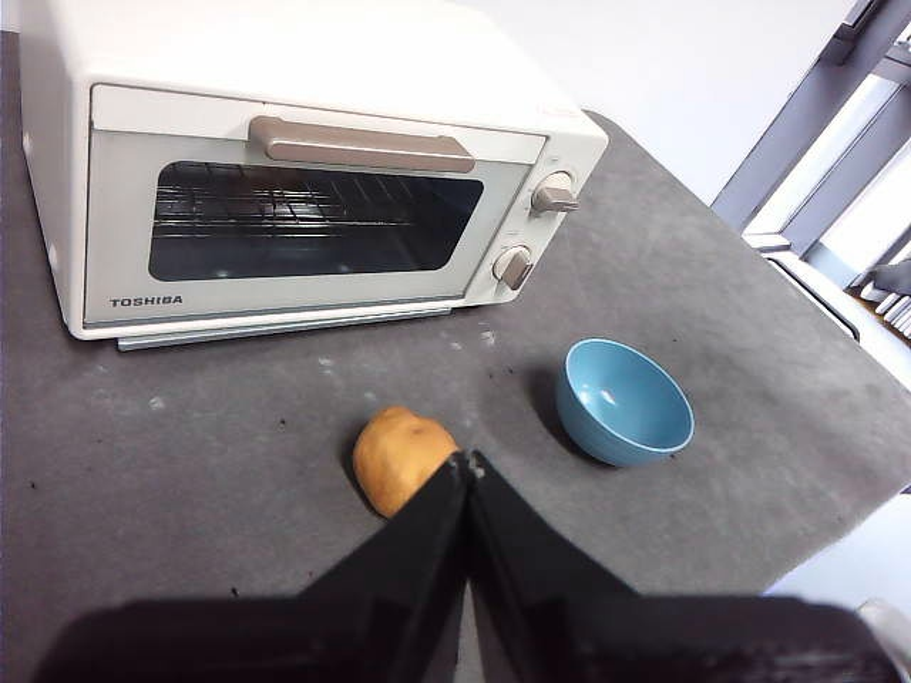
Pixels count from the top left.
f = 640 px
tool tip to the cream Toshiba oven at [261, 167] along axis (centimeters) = 28.0
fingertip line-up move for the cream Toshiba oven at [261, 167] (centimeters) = left by 11.9 / up by 3.5
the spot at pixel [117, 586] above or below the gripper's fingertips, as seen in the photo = below
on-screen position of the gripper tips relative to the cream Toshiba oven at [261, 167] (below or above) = below
